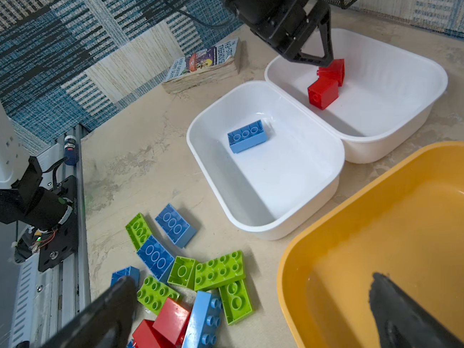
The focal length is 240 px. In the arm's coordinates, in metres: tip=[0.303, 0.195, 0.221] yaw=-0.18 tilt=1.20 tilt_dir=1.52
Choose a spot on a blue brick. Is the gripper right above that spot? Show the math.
Blue brick: at (205, 316)
Going straight down, the gripper lands at: (303, 336)
Error right in the picture ≈ -0.108 m
Error up in the picture ≈ 0.023 m
Picture right, in the arm's axes = (cos(yaw), sin(yaw)) = (cos(-0.18), sin(-0.18)) = (0.984, -0.179)
Picture up, in the arm's axes = (-sin(yaw), cos(yaw)) = (0.179, 0.984)
Move = error right × picture right + error up × picture up = -0.108 × (0.984, -0.179) + 0.023 × (0.179, 0.984) = (-0.102, 0.042) m
New position = tip + move = (0.303, 0.195) + (-0.102, 0.042) = (0.201, 0.237) m
Length of the move = √((-0.102)² + 0.042²) = 0.110 m
Lined up (within 0.02 m)? 0.110 ≥ 0.02, so no
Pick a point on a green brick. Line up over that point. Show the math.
Green brick: at (222, 270)
Going straight down, the gripper lands at: (303, 336)
Error right in the picture ≈ -0.094 m
Error up in the picture ≈ 0.068 m
Picture right, in the arm's axes = (cos(yaw), sin(yaw)) = (cos(-0.18), sin(-0.18)) = (0.984, -0.179)
Picture up, in the arm's axes = (-sin(yaw), cos(yaw)) = (0.179, 0.984)
Move = error right × picture right + error up × picture up = -0.094 × (0.984, -0.179) + 0.068 × (0.179, 0.984) = (-0.080, 0.084) m
New position = tip + move = (0.303, 0.195) + (-0.080, 0.084) = (0.223, 0.279) m
Length of the move = √((-0.080)² + 0.084²) = 0.116 m
Lined up to begin with (within 0.02 m)? 0.116 ≥ 0.02, so no
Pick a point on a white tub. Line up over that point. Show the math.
White tub: at (272, 183)
Going straight down, the gripper lands at: (303, 336)
Error right in the picture ≈ -0.029 m
Error up in the picture ≈ 0.185 m
Picture right, in the arm's axes = (cos(yaw), sin(yaw)) = (cos(-0.18), sin(-0.18)) = (0.984, -0.179)
Picture up, in the arm's axes = (-sin(yaw), cos(yaw)) = (0.179, 0.984)
Move = error right × picture right + error up × picture up = -0.029 × (0.984, -0.179) + 0.185 × (0.179, 0.984) = (0.005, 0.187) m
New position = tip + move = (0.303, 0.195) + (0.005, 0.187) = (0.308, 0.382) m
Length of the move = √(0.005² + 0.187²) = 0.187 m
Lined up to begin with (within 0.02 m)? 0.187 ≥ 0.02, so no
